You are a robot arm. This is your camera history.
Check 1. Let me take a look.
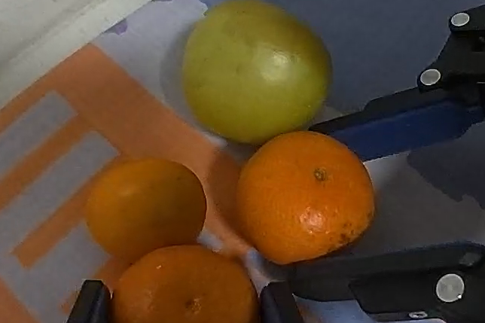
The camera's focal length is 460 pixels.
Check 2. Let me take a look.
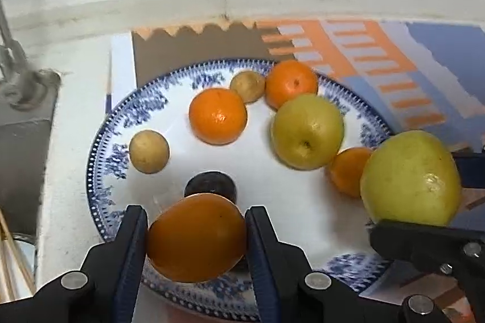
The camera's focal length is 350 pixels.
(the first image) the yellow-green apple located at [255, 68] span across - 0.049 metres
